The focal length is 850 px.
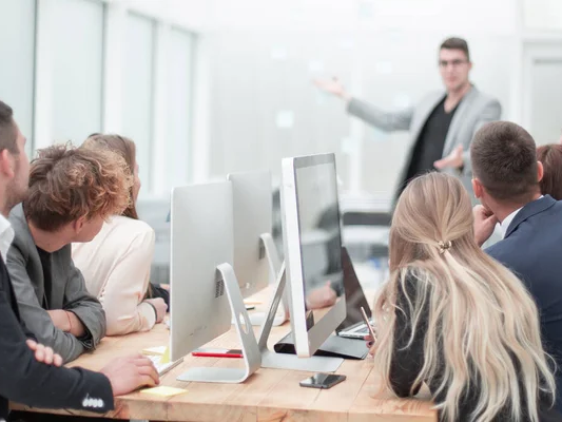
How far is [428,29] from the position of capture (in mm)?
7188

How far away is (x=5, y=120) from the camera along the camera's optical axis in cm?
176

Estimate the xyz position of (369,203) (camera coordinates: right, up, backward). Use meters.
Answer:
(0.78, 0.07, -7.41)

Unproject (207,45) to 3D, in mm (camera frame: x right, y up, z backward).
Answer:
(-679, 1518, -7812)

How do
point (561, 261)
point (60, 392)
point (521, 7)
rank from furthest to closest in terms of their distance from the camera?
point (521, 7) > point (561, 261) > point (60, 392)

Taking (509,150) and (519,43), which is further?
(519,43)

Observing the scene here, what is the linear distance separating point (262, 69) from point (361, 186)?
4.61 ft

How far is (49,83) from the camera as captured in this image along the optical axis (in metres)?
4.90

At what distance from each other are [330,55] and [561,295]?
5693mm

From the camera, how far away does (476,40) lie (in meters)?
7.12

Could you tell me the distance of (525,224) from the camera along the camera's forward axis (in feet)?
7.18

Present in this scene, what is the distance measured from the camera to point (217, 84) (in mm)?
7826

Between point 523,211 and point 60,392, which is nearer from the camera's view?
point 60,392

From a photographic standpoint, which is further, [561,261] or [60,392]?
[561,261]

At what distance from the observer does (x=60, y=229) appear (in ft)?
7.02

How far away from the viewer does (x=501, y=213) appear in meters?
2.28

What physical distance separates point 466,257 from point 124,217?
1129mm

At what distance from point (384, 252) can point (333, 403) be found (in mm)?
5205

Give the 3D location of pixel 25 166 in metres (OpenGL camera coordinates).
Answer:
(-0.54, 0.09, -1.80)

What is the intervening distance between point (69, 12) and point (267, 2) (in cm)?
257

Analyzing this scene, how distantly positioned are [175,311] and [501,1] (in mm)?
5838

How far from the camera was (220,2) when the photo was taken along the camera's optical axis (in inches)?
299

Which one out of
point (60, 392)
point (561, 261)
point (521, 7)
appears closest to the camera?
point (60, 392)
